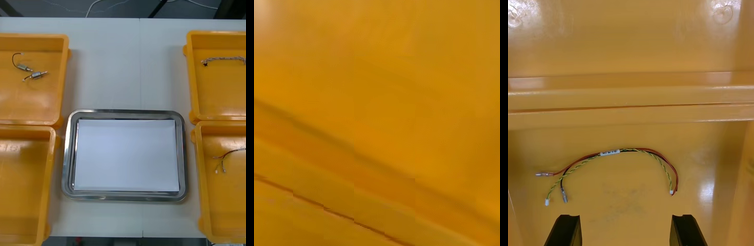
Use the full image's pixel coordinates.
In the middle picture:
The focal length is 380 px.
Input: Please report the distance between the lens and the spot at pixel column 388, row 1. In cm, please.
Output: The depth is 21.6 cm.
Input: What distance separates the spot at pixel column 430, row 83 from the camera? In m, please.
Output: It's roughly 0.230 m from the lens.
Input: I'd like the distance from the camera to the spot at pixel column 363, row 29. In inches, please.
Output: 8.5 in.
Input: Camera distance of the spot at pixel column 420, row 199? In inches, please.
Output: The spot at pixel column 420, row 199 sits about 8.1 in away.
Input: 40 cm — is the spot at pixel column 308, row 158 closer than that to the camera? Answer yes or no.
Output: Yes.
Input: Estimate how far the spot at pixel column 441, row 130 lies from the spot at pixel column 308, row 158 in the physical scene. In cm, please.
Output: Roughly 10.2 cm.
